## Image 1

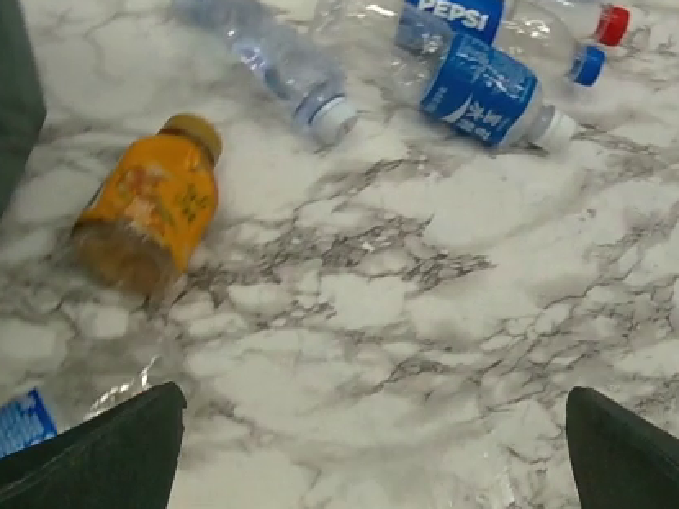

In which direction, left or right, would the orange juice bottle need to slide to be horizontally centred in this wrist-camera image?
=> Right
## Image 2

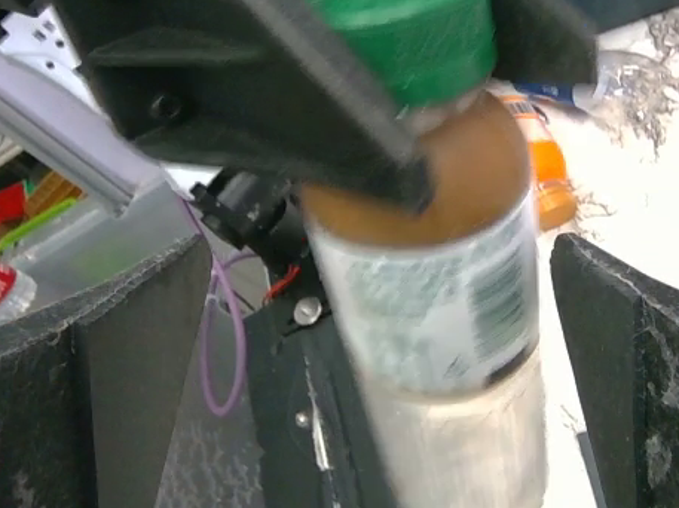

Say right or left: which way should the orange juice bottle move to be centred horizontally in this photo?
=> Left
